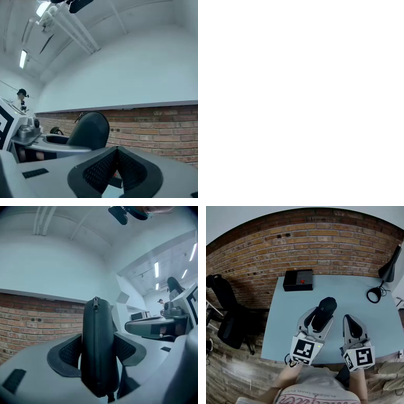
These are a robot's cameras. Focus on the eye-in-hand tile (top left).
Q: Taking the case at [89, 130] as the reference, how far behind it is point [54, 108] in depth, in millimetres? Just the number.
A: 1655
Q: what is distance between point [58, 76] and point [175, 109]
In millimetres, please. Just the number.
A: 3327
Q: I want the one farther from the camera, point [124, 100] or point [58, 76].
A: point [58, 76]
